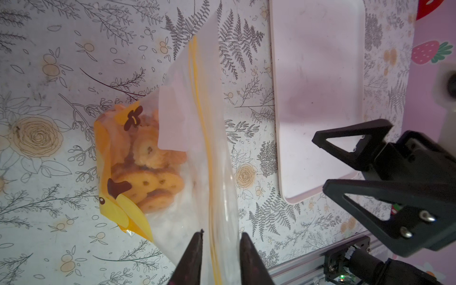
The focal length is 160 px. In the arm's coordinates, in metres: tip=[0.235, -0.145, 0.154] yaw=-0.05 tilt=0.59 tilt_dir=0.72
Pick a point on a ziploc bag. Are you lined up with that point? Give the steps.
Ziploc bag: pixel (167, 188)
Where the gripper would land: (177, 179)
Error right in the image ≈ -0.019 m
Error up in the image ≈ 0.002 m
Image right, in the arm's axes = (cos(yaw), sin(yaw)) = (cos(-0.05), sin(-0.05)) = (0.999, -0.050)
Image up, in the arm's axes = (-sin(yaw), cos(yaw)) = (0.050, 0.999)
Move = error right * image right + error up * image up = -0.019 * (0.999, -0.050) + 0.002 * (0.050, 0.999) = (-0.019, 0.003) m
Target = tip + move = (0.235, -0.145) + (-0.019, 0.003) = (0.216, -0.142) m
Length of the move = sqrt((-0.019)^2 + 0.003^2) = 0.019 m
Lined up (within 0.02 m)? 0.019 < 0.02, so yes
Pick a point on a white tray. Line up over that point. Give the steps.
White tray: pixel (317, 29)
Where the gripper would land: (177, 179)
Error right in the image ≈ 0.271 m
Error up in the image ≈ 0.251 m
Image right, in the arm's axes = (cos(yaw), sin(yaw)) = (cos(-0.05), sin(-0.05)) = (0.999, -0.050)
Image up, in the arm's axes = (-sin(yaw), cos(yaw)) = (0.050, 0.999)
Move = error right * image right + error up * image up = 0.271 * (0.999, -0.050) + 0.251 * (0.050, 0.999) = (0.283, 0.237) m
Target = tip + move = (0.235, -0.145) + (0.283, 0.237) = (0.518, 0.092) m
Length of the move = sqrt(0.283^2 + 0.237^2) = 0.369 m
Lined up already (within 0.02 m)? 0.369 >= 0.02, so no
